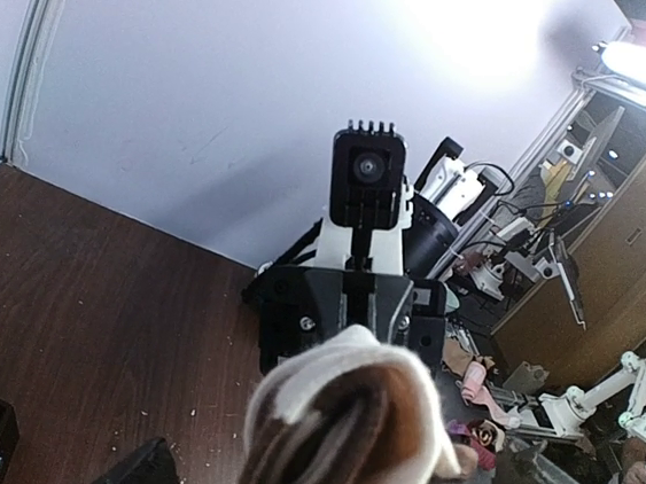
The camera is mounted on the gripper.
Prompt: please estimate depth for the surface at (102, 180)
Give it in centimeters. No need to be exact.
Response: 73 cm

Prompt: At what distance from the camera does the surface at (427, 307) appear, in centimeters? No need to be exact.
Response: 21 cm

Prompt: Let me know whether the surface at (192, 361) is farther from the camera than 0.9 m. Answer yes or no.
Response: No

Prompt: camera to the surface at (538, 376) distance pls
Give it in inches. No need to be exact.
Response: 94 in

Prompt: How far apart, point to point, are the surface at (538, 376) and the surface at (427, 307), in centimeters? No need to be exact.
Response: 282 cm

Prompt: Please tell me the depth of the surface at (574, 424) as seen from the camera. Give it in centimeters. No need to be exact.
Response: 85 cm

